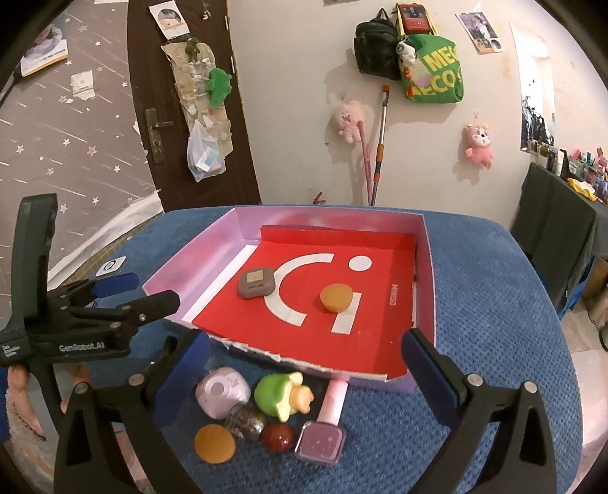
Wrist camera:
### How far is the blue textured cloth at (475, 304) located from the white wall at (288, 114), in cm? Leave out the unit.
141.4

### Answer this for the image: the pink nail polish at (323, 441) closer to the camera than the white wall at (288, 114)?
yes

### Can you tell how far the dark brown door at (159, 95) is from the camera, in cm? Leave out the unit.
67.8

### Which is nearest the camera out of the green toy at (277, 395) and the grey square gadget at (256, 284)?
green toy

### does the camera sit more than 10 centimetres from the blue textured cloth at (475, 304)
yes

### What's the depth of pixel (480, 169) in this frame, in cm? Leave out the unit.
99.6

